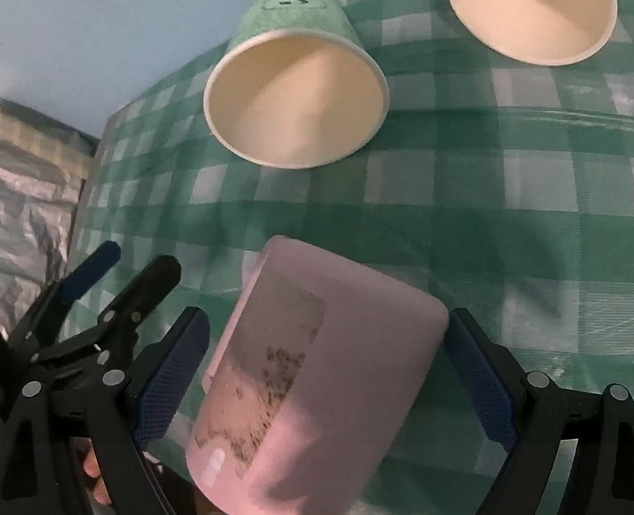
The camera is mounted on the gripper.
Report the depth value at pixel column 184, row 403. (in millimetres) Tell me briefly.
The distance between the lens and pixel column 184, row 403 is 189 millimetres.
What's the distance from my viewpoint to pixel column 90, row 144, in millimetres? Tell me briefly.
In camera coordinates, pixel column 90, row 144 has a depth of 488 millimetres.
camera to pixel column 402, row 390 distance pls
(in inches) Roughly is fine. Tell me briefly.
The camera sees pixel column 402, row 390 at a depth of 4 inches.
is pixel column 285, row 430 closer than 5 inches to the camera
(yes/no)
Yes
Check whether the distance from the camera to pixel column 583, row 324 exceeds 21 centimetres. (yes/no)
No
